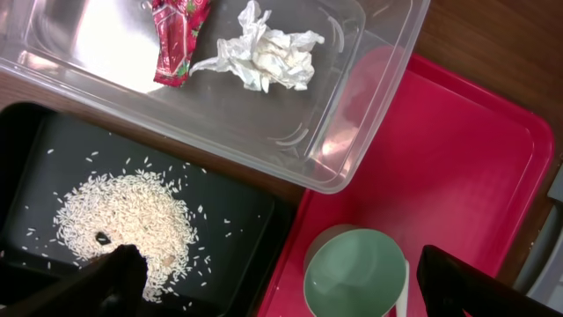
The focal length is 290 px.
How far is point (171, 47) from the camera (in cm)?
26.6
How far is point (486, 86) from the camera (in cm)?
35.3
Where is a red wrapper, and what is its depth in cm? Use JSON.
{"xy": [176, 40], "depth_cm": 26.7}
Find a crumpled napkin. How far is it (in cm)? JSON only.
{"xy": [268, 53], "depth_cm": 26.7}
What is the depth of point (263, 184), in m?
0.322
